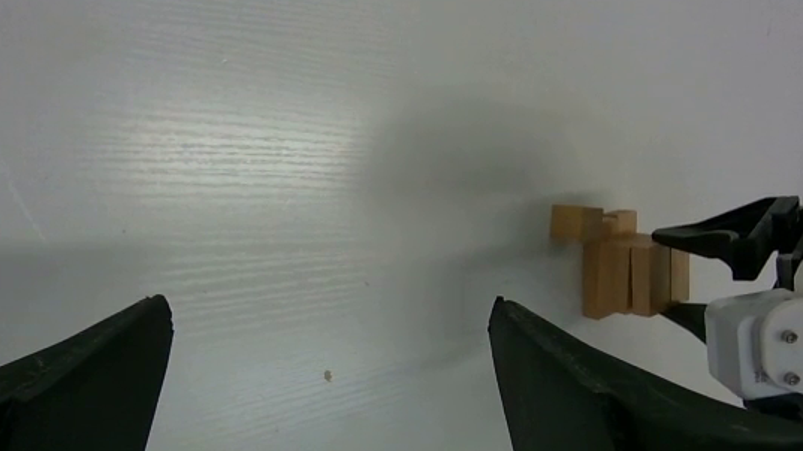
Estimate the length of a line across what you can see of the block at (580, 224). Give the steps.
Physical size ≈ 3.5 cm
Edges: (550, 222), (603, 226)
Size in the image = √((603 − 550)² + (226 − 222)²) = 53 px
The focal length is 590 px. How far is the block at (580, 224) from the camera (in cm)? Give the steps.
Depth = focal length × physical size ÷ size in the image = 590 × 3.5 ÷ 53 = 39.0 cm
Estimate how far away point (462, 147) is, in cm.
35.6
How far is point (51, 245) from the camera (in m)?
0.24
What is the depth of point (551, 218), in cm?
41.0
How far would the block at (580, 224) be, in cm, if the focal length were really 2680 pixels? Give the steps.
Depth = focal length × physical size ÷ size in the image = 2680 × 3.5 ÷ 53 = 177.0 cm
